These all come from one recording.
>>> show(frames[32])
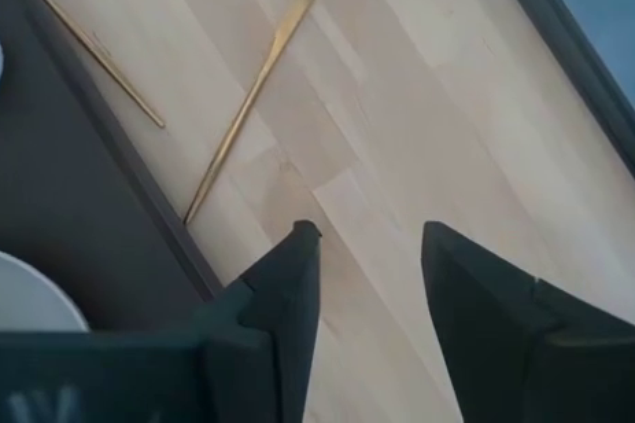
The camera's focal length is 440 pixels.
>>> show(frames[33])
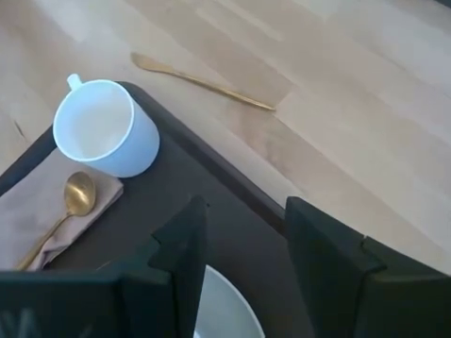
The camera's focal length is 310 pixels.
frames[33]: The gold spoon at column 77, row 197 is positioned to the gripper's left.
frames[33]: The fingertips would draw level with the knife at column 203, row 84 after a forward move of 307 mm.
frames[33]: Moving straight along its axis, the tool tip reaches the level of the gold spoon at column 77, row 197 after 225 mm.
